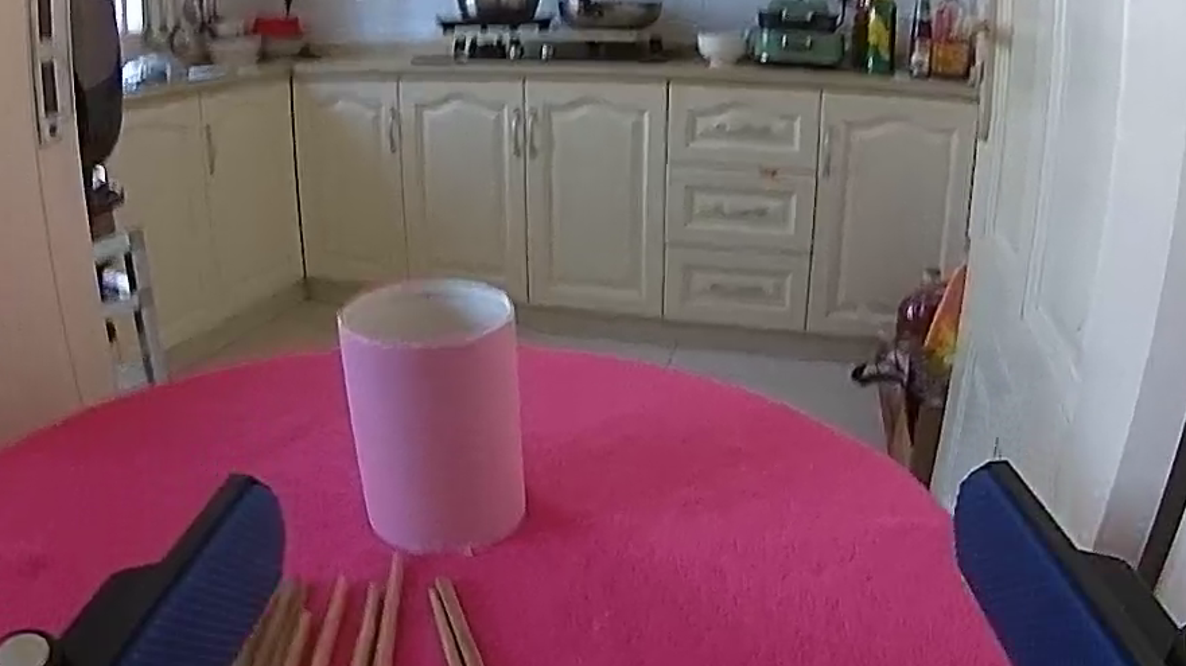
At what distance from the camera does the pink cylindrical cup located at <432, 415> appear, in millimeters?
Around 344mm.
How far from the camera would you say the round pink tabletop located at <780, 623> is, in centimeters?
It's 31.5cm away.
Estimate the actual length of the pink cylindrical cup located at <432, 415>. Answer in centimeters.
It comes to about 13.2cm.
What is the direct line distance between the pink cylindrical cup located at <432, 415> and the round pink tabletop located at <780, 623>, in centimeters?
That's roughly 17.1cm.
